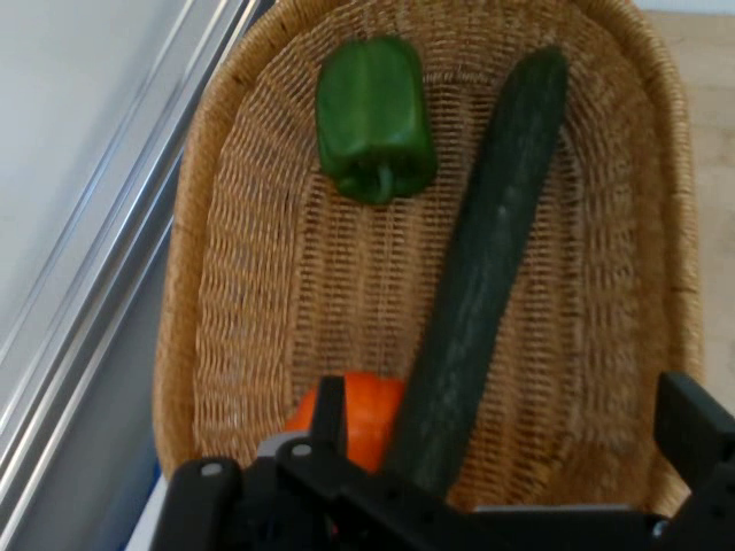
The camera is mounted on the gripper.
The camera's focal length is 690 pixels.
The photo places the cucumber seen at <488, 264> at a depth of 35 cm.
Seen from the camera, of the tomato seen at <365, 413> and the basket seen at <241, 299> the further one is the basket.
The bell pepper seen at <373, 117> sits 37 cm from the camera.
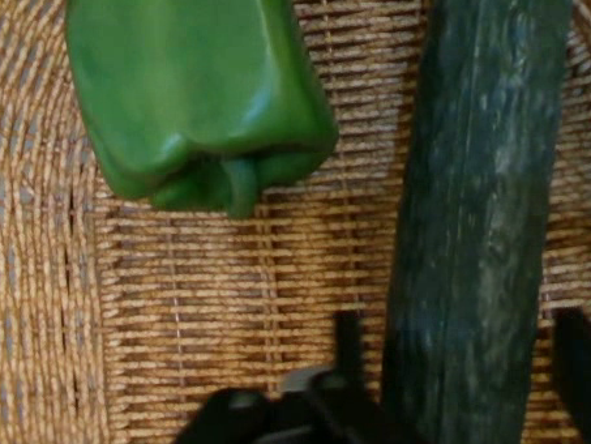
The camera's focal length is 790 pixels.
The photo places the woven basket seen at <25, 291> at a depth of 26 cm.
Seen from the camera, of point <551, 291> and point <112, 150> the further one is point <551, 291>.
The long dark green cucumber seen at <482, 162> sits 20 cm from the camera.
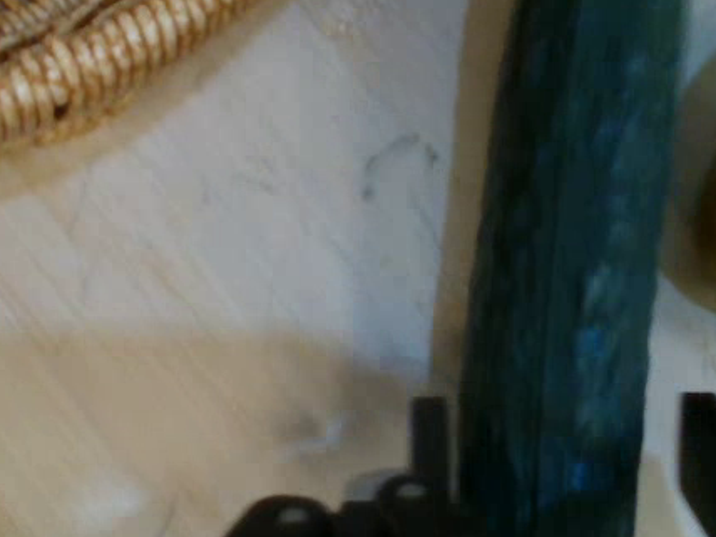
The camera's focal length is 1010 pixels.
The photo places point <261, 243> at a depth of 24 cm.
The board seen at <97, 375> sits 22 cm from the camera.
